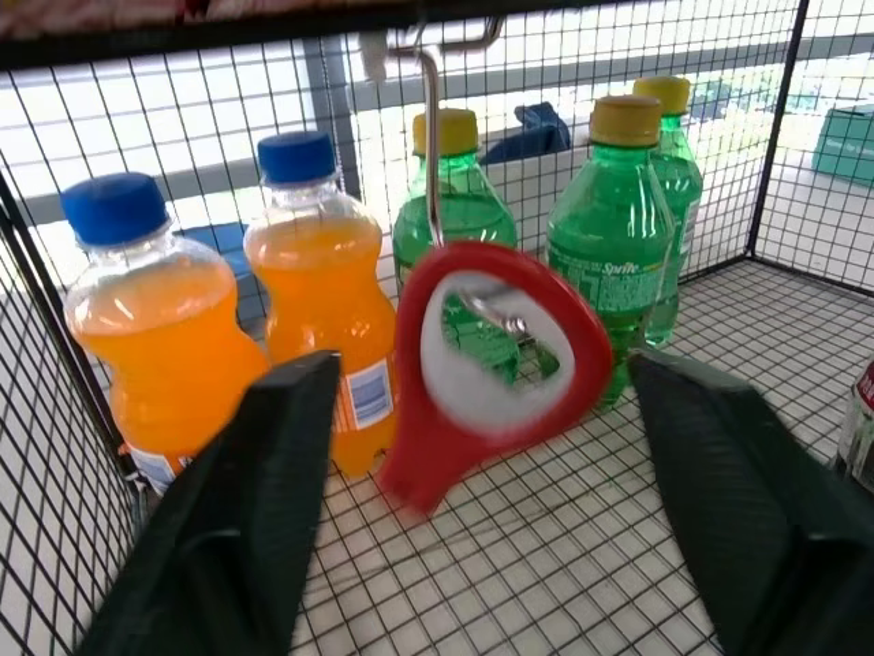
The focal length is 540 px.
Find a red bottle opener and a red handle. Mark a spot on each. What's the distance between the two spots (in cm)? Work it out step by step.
Red bottle opener: pixel (462, 417), depth ≈ 12.6 cm
Red handle: pixel (434, 450), depth ≈ 13.2 cm
Gap in the image plane ≈ 1.1 cm
Depth gap = 13.2 − 12.6 = 0.6 cm
Distance = √(gap in the image plane² + depth gap²) = √(1.1² + 0.6²) = 1.3 cm
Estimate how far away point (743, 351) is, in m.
0.352
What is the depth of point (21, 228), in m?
0.219
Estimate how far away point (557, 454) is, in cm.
28.5
